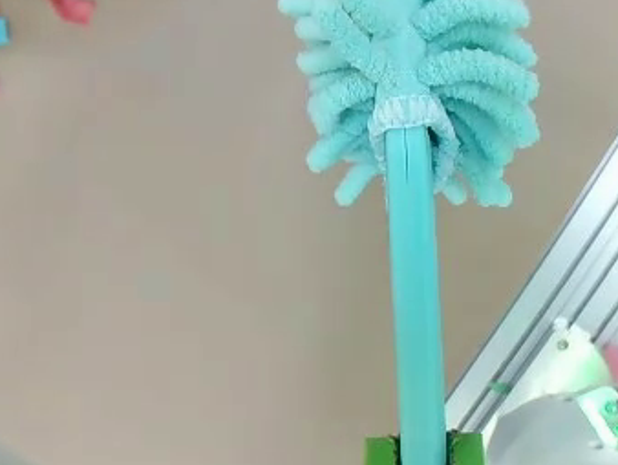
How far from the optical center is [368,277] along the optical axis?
18.14 inches

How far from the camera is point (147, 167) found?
0.465 m

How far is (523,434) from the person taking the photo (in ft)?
1.871

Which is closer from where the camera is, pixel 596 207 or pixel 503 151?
pixel 503 151

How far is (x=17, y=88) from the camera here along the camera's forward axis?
1.527 ft

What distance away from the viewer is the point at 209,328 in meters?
0.487

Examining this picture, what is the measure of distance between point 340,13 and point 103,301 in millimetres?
403

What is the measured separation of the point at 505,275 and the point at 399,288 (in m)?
0.333

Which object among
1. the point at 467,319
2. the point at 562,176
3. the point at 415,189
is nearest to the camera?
the point at 415,189

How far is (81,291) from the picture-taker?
0.495m

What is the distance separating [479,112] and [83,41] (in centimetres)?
38.3

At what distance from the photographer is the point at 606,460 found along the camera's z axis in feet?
1.626

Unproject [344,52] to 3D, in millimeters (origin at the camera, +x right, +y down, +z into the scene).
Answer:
(7, -39, 141)

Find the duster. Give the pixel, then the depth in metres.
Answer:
(412, 0), 0.140 metres

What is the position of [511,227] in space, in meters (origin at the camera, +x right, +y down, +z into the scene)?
(0.137, -0.004, 0.439)

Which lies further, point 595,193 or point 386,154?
point 595,193

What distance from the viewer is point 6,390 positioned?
0.528m

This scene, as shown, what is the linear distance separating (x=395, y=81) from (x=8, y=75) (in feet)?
1.377
